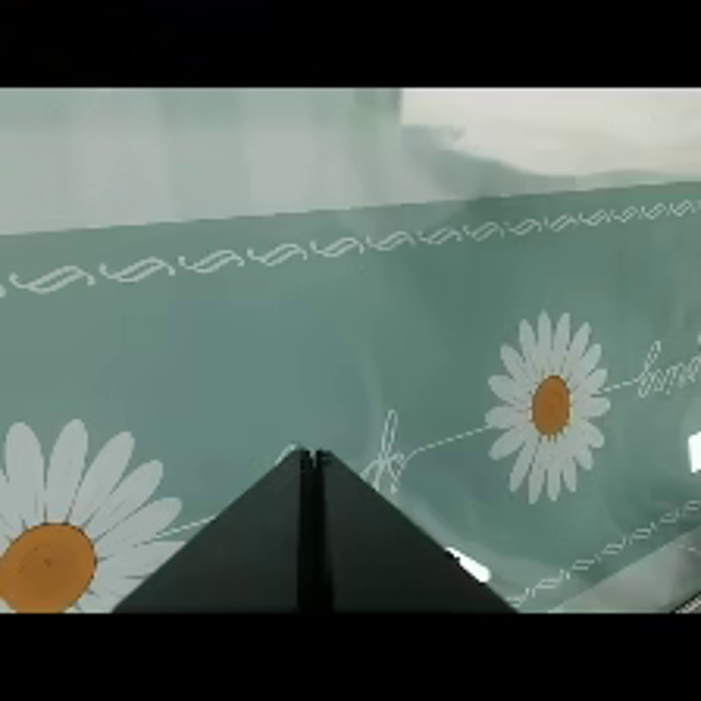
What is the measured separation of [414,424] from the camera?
40.4cm

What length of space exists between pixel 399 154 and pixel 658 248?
9.50 inches

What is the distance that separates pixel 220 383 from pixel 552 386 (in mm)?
230

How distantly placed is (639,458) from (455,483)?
0.182 metres

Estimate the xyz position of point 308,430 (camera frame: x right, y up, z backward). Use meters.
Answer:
(-0.009, -0.033, -0.365)

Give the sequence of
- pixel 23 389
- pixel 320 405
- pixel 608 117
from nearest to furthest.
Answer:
pixel 23 389
pixel 320 405
pixel 608 117

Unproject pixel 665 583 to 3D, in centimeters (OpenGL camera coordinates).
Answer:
(25.1, -16.4, -55.7)

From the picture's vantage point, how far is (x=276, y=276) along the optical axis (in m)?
0.352

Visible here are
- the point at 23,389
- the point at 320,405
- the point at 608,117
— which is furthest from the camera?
the point at 608,117

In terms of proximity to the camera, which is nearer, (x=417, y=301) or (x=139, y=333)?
(x=139, y=333)

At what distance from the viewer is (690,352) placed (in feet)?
1.840

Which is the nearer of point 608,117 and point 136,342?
point 136,342

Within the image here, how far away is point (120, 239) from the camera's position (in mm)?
309

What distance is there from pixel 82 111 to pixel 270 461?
172mm

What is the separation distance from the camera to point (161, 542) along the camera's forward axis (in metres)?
0.323

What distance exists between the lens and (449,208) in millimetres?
413

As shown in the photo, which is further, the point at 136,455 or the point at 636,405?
the point at 636,405

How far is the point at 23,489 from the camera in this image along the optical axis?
29.1 centimetres

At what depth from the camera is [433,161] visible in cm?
40.4

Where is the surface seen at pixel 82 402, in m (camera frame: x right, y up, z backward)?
(-0.098, -0.016, -0.303)

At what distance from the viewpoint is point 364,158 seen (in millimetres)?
377

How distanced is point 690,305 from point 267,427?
369 millimetres

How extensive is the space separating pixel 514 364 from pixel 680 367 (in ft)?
0.602
